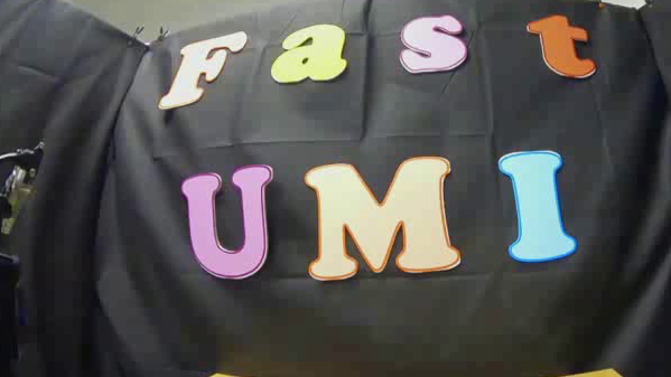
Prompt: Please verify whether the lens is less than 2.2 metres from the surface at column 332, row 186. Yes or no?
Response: Yes.

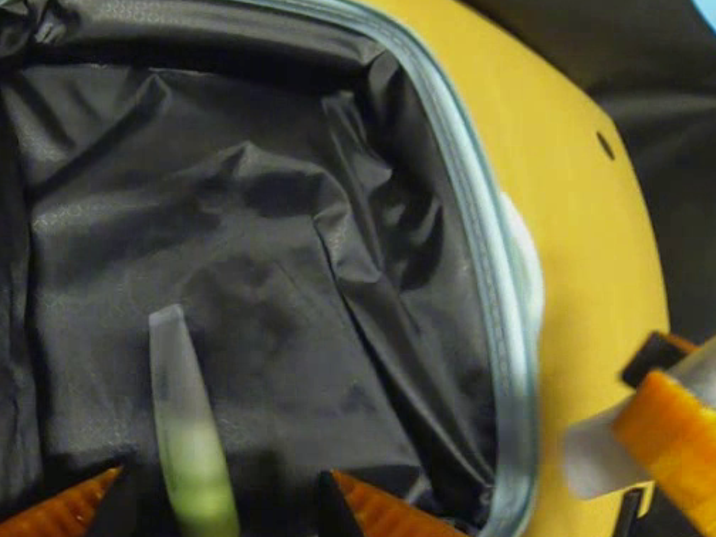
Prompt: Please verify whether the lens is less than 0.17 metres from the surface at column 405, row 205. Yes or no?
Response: No.

